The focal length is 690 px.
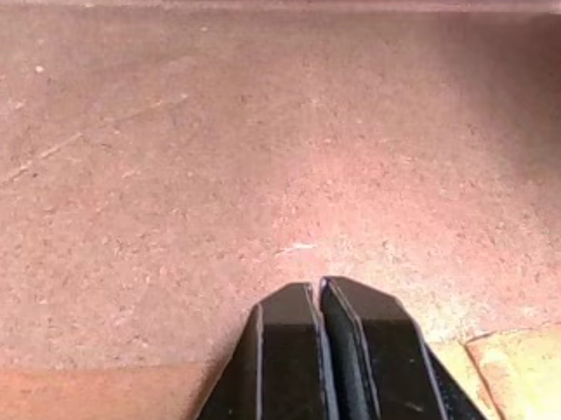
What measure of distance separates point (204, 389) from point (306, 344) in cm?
2.3

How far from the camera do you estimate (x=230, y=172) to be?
12.6 centimetres

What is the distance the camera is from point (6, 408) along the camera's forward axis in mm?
86

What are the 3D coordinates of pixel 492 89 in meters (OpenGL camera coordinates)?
(0.046, 0.026, -0.152)

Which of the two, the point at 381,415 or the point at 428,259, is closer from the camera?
the point at 381,415

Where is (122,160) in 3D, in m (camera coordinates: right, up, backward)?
(-0.028, 0.009, -0.124)

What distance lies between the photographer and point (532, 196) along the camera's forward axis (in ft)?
0.430

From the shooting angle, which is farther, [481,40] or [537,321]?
[481,40]

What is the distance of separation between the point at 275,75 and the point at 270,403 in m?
0.092

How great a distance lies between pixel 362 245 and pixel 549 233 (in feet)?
0.115

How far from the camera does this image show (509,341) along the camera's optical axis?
105mm

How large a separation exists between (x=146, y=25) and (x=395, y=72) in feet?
0.178

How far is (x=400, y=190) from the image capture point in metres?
0.129

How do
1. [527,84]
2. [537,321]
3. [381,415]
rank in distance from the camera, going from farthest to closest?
[527,84] → [537,321] → [381,415]

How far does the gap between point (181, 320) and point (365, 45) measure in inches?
3.30

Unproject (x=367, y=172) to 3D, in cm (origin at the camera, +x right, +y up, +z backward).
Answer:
(1.6, 0.7, -13.2)

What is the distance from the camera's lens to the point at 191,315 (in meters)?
0.102

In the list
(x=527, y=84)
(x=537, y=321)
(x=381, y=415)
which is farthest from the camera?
(x=527, y=84)

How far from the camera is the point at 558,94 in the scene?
0.501 feet

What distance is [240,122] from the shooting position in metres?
0.136

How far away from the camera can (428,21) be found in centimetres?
16.6

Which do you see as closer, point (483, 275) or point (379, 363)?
point (379, 363)
